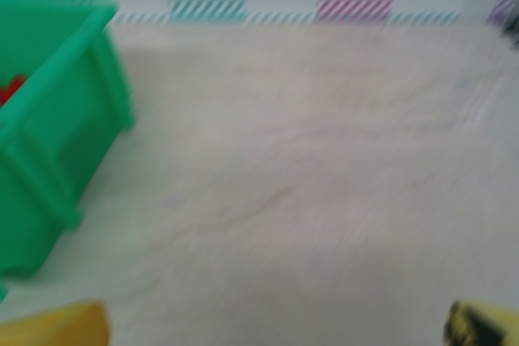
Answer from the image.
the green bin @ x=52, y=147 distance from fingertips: 6.2in
